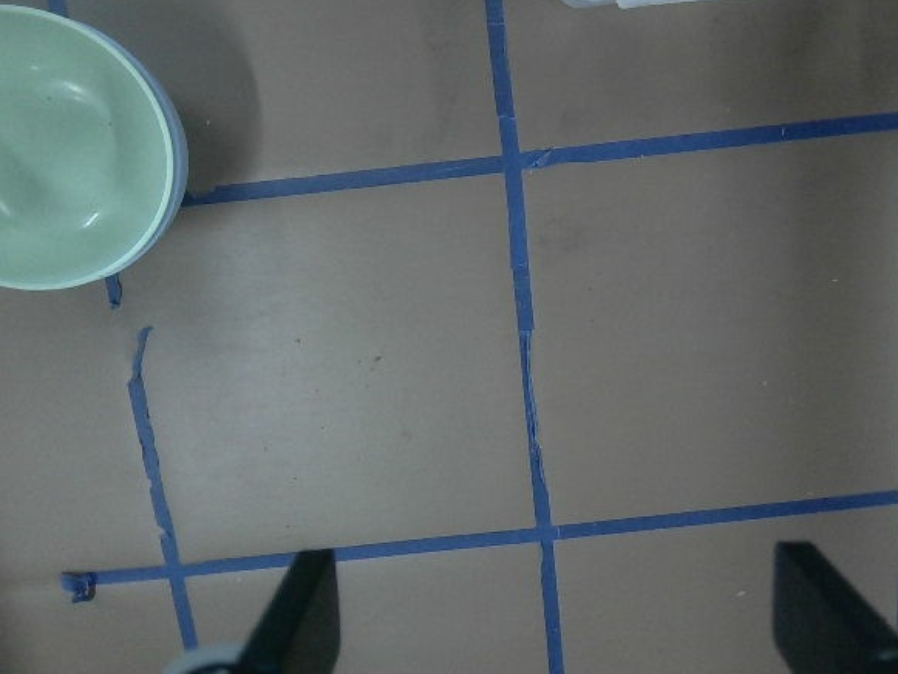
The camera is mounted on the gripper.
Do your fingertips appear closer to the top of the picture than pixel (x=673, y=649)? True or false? true
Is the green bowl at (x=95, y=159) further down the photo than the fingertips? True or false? false
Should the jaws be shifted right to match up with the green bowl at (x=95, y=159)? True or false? false
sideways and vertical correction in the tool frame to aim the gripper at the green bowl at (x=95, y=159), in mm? left: 244 and up: 111
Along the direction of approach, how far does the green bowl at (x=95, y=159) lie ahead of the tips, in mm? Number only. 266
